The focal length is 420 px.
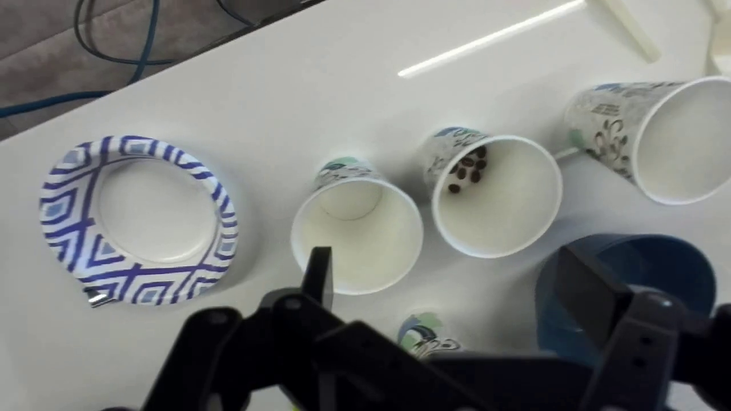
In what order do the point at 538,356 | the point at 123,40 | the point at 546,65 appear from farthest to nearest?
the point at 123,40 → the point at 546,65 → the point at 538,356

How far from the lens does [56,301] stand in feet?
1.325

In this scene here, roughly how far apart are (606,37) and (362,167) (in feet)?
0.792

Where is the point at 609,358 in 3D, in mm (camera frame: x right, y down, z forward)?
(49, 31, 86)

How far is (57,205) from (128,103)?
100mm

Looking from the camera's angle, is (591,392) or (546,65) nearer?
(591,392)

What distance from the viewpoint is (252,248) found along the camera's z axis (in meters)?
0.402

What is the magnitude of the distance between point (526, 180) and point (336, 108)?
0.545ft

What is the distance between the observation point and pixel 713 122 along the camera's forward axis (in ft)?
0.973

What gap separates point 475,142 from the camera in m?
0.278

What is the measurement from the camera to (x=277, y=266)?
1.355 ft

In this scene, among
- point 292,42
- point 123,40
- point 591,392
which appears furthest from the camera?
point 123,40

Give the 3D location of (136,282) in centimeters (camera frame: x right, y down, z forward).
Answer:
(-21.0, 6.8, 37.9)

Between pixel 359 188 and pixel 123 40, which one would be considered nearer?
pixel 359 188

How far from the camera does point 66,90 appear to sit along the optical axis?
1.112 m

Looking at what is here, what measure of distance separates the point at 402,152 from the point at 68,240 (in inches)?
11.59

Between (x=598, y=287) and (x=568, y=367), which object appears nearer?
(x=568, y=367)

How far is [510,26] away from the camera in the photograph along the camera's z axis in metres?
0.348

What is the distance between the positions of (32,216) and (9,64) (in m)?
1.014

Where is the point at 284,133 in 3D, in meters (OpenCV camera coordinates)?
(-0.073, -0.065, 0.363)

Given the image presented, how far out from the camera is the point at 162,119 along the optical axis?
0.348m

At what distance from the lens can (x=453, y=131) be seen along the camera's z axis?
341 mm

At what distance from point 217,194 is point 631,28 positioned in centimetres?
37.6
